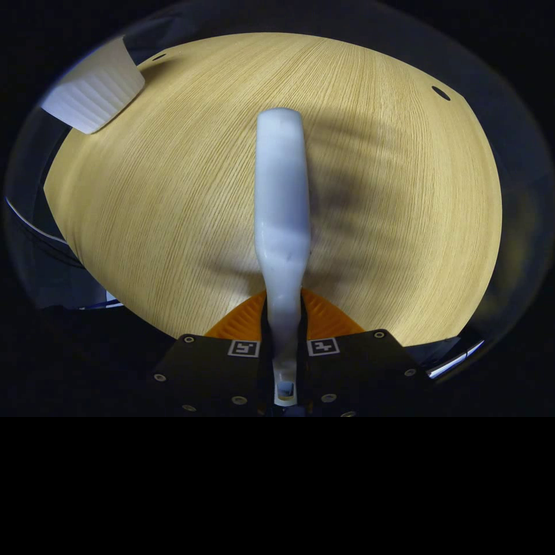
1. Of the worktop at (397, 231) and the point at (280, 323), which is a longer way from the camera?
The worktop at (397, 231)
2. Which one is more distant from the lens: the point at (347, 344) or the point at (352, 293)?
The point at (352, 293)
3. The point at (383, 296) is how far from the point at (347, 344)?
About 10.4 centimeters
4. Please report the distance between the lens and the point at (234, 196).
About 15.2 centimeters
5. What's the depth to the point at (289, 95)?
About 16.8 centimeters
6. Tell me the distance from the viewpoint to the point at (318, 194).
About 14.9 centimeters
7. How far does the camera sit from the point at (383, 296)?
About 13.3 centimeters
